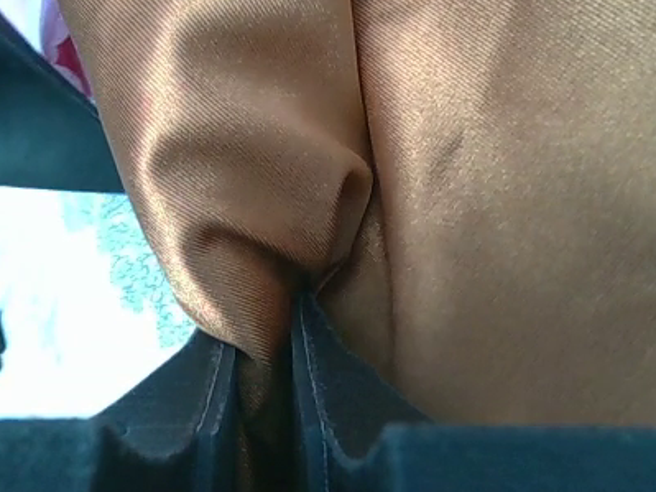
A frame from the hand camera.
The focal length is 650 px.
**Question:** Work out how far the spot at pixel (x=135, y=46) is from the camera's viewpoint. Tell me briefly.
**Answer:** It's roughly 11.7 cm from the lens.

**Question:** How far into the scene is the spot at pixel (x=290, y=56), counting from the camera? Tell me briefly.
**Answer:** 11.8 cm or so.

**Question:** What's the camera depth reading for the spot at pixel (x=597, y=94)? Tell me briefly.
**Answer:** It's roughly 9.8 cm from the lens.

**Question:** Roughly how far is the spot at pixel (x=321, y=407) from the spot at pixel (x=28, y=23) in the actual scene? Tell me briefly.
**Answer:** About 20.8 cm apart.

